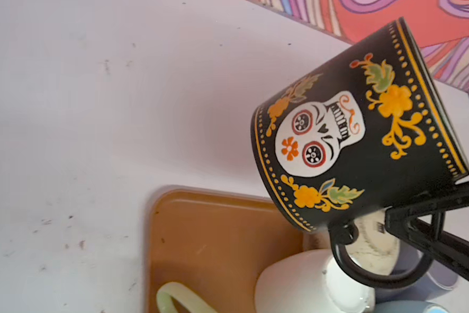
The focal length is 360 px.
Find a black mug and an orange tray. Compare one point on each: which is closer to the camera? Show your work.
Black mug: pixel (354, 144), depth ≈ 21.1 cm
Orange tray: pixel (217, 237), depth ≈ 38.9 cm
Depths: 21.1 < 38.9
Closer: black mug
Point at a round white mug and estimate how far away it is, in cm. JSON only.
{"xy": [308, 299], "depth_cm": 31.9}
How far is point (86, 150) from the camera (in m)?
0.363
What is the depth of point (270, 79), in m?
0.537
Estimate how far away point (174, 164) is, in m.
0.405
